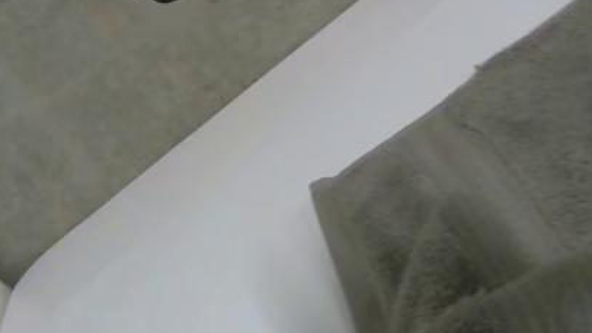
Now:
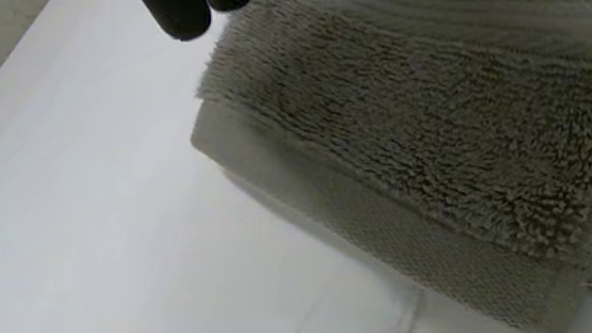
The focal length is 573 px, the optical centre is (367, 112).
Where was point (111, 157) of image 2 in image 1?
[242, 324]
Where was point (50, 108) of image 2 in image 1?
[184, 241]
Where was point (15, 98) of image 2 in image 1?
[149, 214]
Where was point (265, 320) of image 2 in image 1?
out of view
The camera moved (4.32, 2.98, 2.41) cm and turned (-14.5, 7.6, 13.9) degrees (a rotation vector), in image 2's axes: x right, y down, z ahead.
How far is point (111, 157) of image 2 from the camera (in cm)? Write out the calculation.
Match in image 1: (242, 324)
Lens distortion: small
Without the rotation = (242, 324) rotated by (14.5, -7.6, -13.9) degrees = (207, 207)
Parallax in x = 207 - 111 = 96 px
Pixels from centre = 207 - 367 = -160 px
Depth = (focal length × move right - pixels from centre × move ahead) / parallax = (573 × 4.32 - (-160) × 2.41) / 96 = (2475.36 - (-385.6)) / 96 = 2860.96 / 96 = 29.8 cm
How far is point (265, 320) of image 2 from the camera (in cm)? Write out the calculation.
Match in image 1: out of view, so can't triangulate
Depth by eye ≈ 17.2 cm
